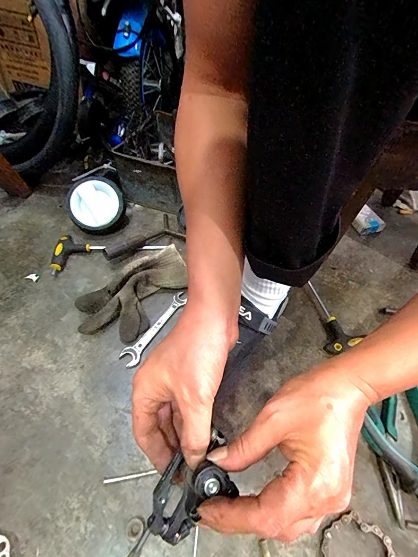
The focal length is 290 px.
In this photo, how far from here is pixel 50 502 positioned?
320mm

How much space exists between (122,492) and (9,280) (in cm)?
38.1

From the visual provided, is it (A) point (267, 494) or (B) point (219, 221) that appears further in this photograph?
(B) point (219, 221)

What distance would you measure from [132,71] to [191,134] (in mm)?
454

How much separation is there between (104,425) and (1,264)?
0.35 meters

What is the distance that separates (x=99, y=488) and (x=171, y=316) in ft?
0.78

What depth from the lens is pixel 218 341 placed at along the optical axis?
0.783 feet

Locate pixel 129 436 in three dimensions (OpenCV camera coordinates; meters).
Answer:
(-0.100, 0.199, 0.365)

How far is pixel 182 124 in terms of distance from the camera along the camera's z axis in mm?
295

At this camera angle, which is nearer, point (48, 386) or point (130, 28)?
point (48, 386)

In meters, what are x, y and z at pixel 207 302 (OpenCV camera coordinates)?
(-0.001, 0.020, 0.243)

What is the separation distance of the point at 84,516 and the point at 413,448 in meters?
0.40

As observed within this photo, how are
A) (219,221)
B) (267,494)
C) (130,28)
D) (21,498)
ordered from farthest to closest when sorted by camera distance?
1. (130,28)
2. (21,498)
3. (219,221)
4. (267,494)

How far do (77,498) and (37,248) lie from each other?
422 millimetres

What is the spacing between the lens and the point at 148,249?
0.56m

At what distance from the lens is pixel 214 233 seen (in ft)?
0.87

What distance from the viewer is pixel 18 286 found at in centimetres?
49.4

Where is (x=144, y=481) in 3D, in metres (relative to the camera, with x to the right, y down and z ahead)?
(-0.074, 0.234, 0.336)

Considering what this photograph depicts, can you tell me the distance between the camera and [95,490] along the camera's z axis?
32.9 cm

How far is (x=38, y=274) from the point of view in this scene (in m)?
0.51

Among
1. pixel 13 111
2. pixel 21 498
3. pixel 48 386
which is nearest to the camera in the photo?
pixel 21 498

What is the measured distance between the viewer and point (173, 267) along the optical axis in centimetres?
53.6

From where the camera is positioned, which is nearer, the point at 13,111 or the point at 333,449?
the point at 333,449
